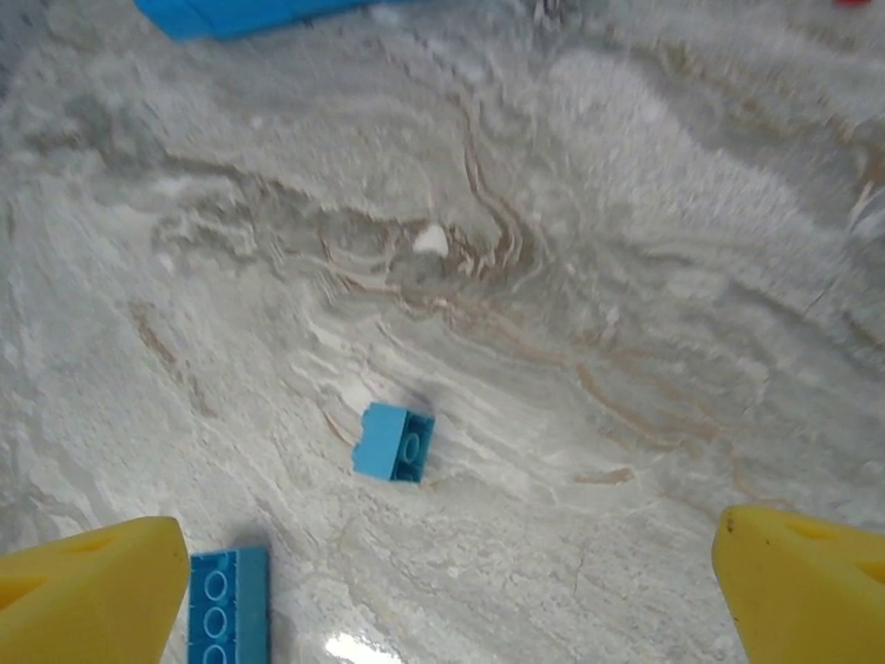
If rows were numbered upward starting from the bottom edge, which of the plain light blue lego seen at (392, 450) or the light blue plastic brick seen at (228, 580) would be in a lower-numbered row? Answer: the light blue plastic brick
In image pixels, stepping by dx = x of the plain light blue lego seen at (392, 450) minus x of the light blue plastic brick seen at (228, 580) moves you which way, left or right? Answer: right
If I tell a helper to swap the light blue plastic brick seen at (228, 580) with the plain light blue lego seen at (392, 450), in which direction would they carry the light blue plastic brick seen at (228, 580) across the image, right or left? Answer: right
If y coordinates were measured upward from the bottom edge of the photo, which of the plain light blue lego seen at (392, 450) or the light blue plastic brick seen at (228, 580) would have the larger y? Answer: the plain light blue lego
